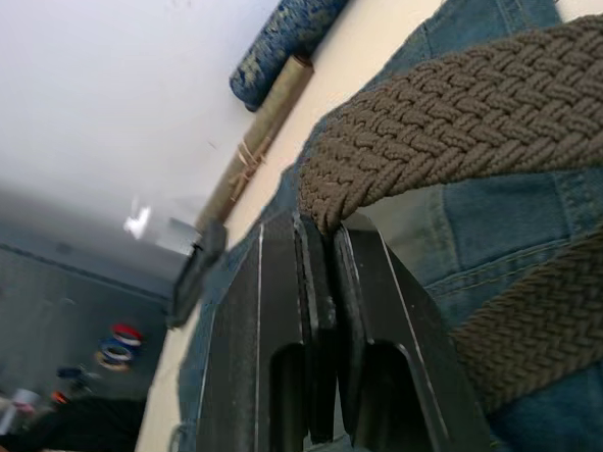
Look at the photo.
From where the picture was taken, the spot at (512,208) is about 17.0 centimeters away.
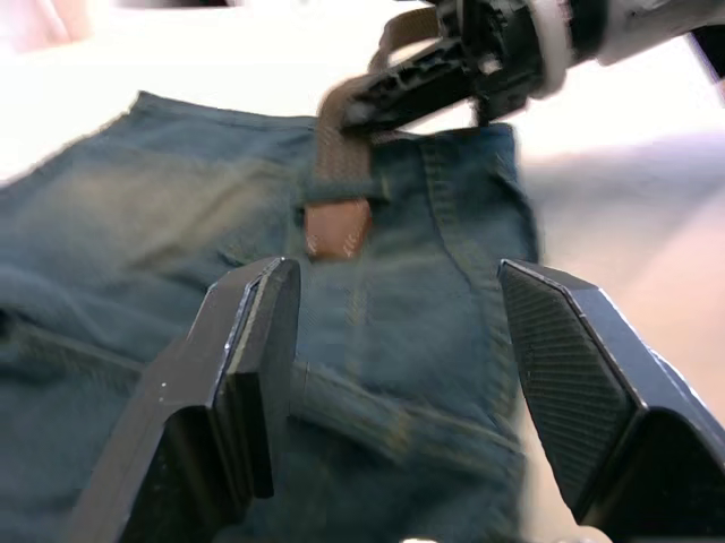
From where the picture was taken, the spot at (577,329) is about 6.5 centimeters away.
